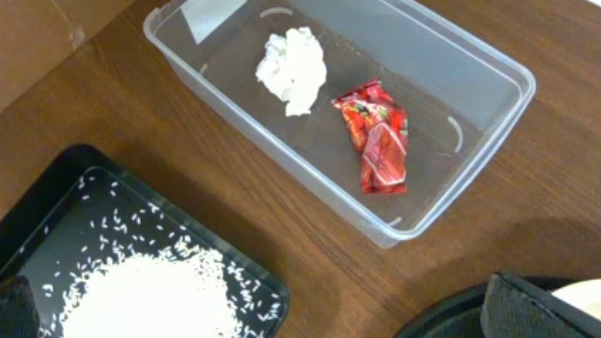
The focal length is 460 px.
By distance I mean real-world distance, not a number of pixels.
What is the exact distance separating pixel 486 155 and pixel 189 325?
0.954 ft

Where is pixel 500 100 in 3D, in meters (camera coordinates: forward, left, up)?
(0.430, -0.181, 0.063)

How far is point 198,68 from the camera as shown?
1.703 ft

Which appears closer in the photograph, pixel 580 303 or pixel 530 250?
pixel 580 303

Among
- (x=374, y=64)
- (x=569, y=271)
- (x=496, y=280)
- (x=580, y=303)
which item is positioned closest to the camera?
(x=496, y=280)

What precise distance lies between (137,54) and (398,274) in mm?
378

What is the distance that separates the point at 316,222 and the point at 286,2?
270mm

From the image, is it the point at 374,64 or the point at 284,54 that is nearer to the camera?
the point at 284,54

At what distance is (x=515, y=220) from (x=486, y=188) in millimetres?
38

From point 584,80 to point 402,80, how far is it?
19.1 cm

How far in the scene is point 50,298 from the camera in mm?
428

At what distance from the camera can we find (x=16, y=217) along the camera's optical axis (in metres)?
0.426

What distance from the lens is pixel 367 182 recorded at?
0.444 meters

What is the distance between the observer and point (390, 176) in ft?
1.429

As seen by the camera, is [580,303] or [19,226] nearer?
[580,303]

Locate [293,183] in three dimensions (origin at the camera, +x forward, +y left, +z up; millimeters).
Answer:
(465, 8, -14)

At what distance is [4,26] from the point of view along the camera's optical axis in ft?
1.445

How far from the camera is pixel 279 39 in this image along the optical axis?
0.494 meters

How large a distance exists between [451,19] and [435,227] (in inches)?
9.89

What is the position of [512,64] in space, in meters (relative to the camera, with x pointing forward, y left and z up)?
(0.394, -0.177, 0.088)

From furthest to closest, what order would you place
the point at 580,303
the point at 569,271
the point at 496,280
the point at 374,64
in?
the point at 374,64 > the point at 569,271 > the point at 580,303 > the point at 496,280

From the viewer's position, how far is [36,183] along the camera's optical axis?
16.83 inches

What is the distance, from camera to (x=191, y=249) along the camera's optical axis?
17.25 inches
